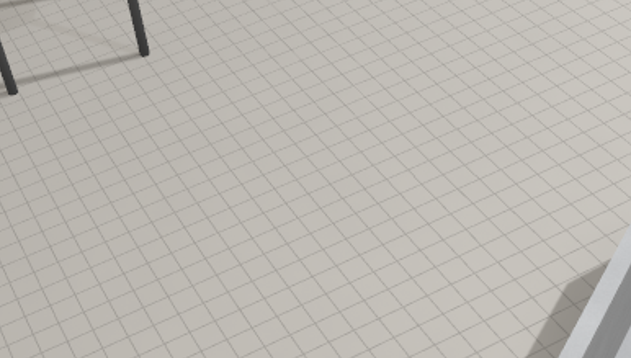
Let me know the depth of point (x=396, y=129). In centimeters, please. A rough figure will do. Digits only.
60

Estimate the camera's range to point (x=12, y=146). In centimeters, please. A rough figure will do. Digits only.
62

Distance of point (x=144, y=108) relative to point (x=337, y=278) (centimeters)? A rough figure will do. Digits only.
19

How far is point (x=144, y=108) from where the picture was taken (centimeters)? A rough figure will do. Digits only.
63

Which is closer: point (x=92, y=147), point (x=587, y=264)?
point (x=587, y=264)

